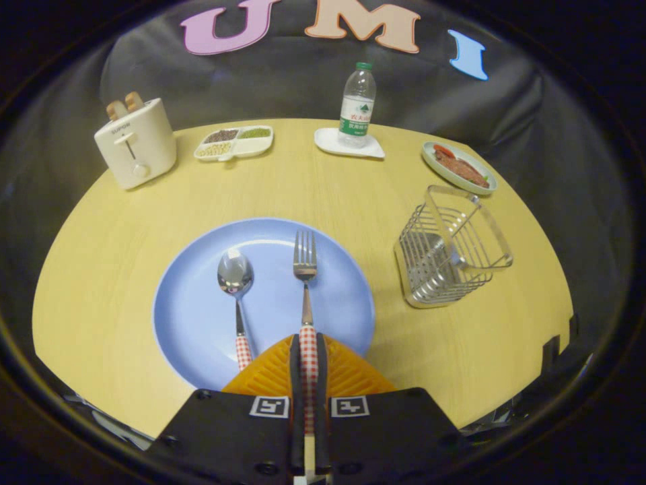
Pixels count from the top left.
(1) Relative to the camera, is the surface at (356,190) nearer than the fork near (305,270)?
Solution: no
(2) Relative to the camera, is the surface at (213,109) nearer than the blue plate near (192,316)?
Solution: no
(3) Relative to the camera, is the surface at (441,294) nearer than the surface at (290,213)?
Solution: yes
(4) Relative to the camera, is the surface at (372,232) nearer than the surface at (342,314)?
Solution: no
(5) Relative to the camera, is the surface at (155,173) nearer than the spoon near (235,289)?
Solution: no
